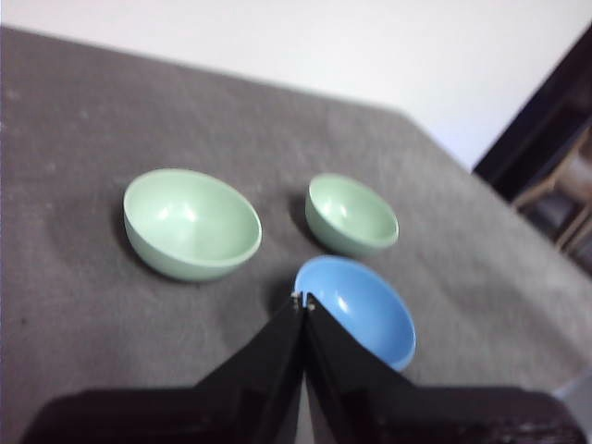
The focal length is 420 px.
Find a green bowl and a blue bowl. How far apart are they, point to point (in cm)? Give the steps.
Green bowl: pixel (191, 227), depth ≈ 46.9 cm
Blue bowl: pixel (364, 304), depth ≈ 47.5 cm
Difference in the image plane ≈ 21.3 cm
Depth difference = 47.5 − 46.9 = 0.6 cm
Total distance = √(difference in the image plane² + depth difference²) = √(21.3² + 0.6²) = 21.3 cm
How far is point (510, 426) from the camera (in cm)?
5.3
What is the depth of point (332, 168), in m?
0.76
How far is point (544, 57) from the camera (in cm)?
134.4
